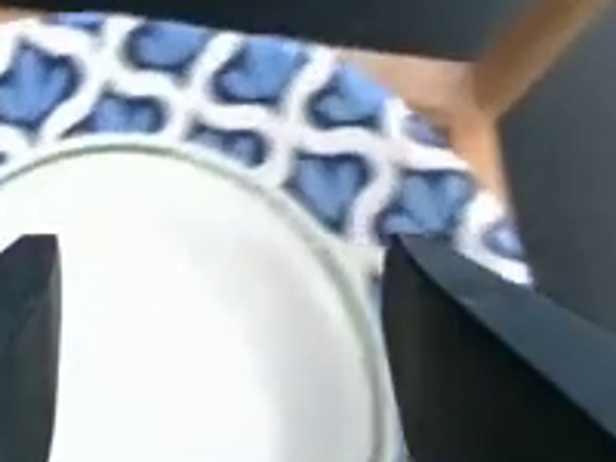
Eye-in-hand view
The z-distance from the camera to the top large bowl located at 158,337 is 27cm.
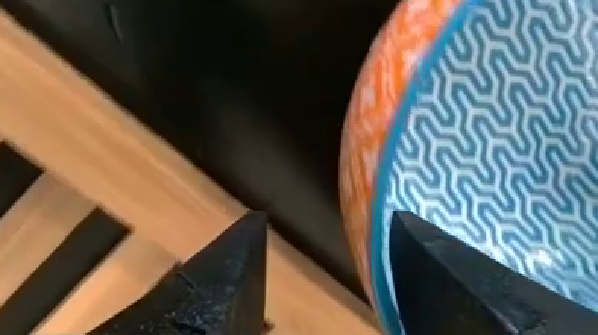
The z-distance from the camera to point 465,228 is 13cm.
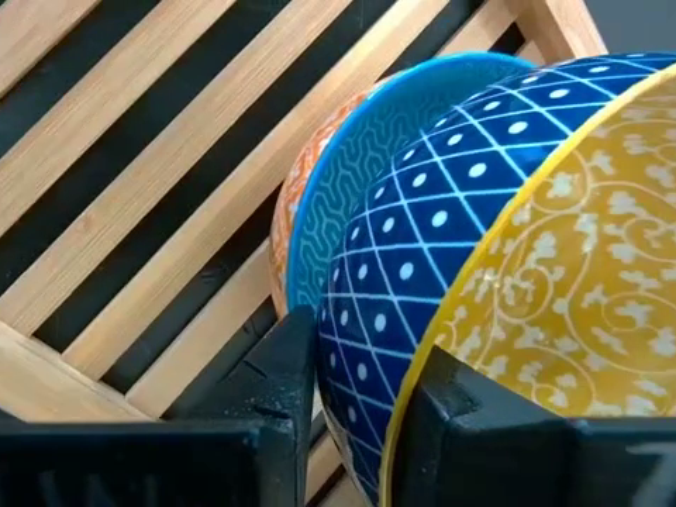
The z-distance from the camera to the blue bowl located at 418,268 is 7cm.
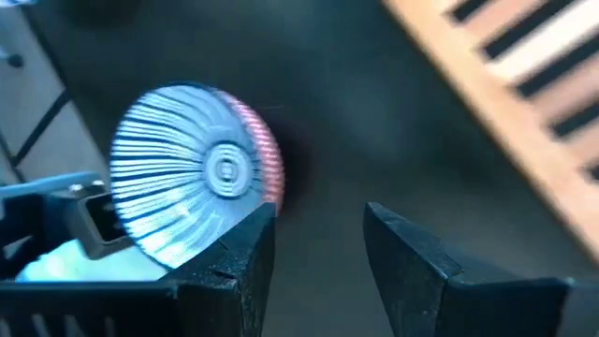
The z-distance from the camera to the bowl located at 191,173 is 22cm.
